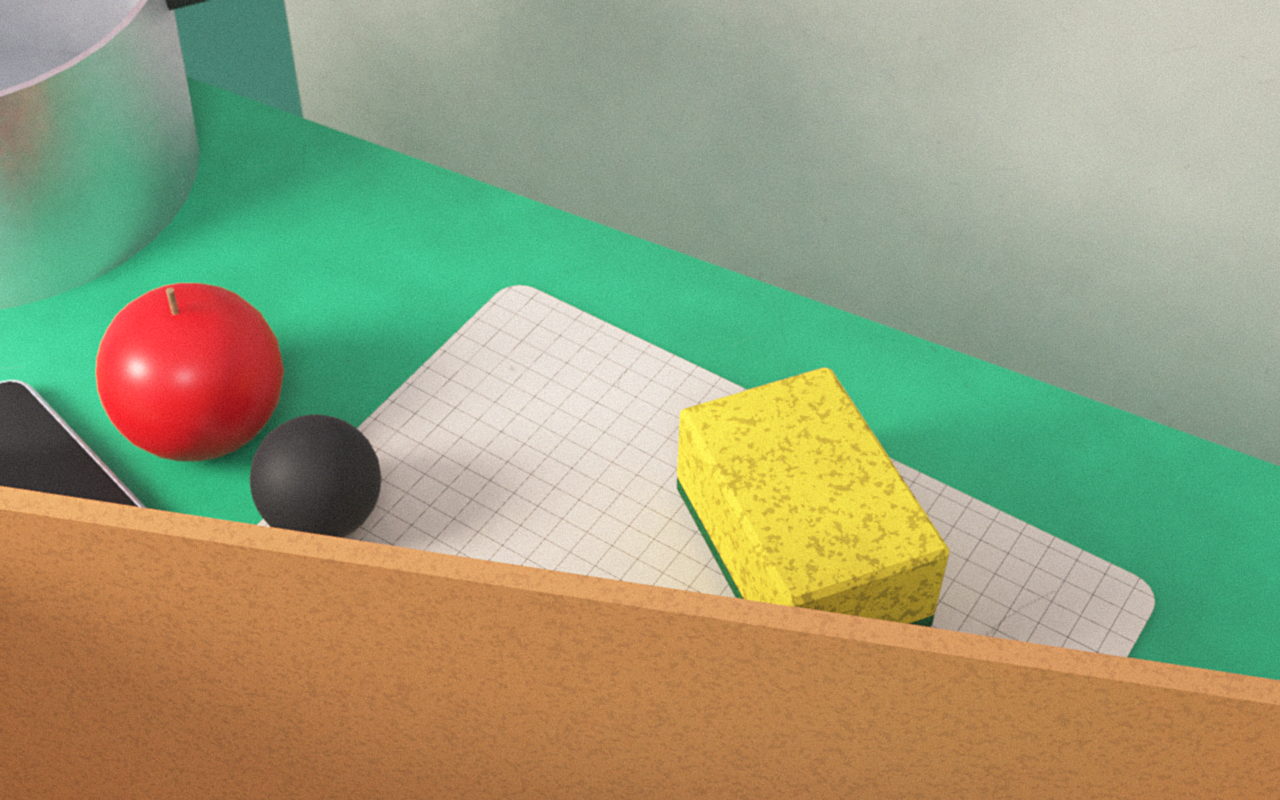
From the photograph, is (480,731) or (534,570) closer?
(534,570)

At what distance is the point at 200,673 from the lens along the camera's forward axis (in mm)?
410

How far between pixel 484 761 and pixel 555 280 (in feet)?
0.94

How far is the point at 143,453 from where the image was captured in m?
0.61

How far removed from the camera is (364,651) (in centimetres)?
39.1

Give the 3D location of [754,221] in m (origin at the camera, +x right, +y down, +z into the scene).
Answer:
(0.070, -0.109, 1.058)

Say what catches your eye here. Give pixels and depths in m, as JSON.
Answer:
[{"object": "ball", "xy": [315, 477], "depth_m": 0.552}]

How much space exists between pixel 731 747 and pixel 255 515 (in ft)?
0.83

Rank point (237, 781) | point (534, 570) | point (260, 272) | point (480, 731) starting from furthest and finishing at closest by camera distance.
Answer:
point (260, 272) → point (237, 781) → point (480, 731) → point (534, 570)

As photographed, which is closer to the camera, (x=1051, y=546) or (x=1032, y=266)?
(x=1051, y=546)

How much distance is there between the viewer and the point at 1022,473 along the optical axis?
609mm

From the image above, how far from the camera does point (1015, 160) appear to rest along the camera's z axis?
36.84 inches

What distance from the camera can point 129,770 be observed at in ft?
1.49

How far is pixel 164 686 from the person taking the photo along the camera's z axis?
1.371 feet

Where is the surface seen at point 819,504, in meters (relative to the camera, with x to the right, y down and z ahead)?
(0.056, 0.033, 0.544)

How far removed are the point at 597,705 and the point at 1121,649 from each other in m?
0.23

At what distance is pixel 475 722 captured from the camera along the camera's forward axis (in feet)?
1.33

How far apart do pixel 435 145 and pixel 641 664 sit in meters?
0.82
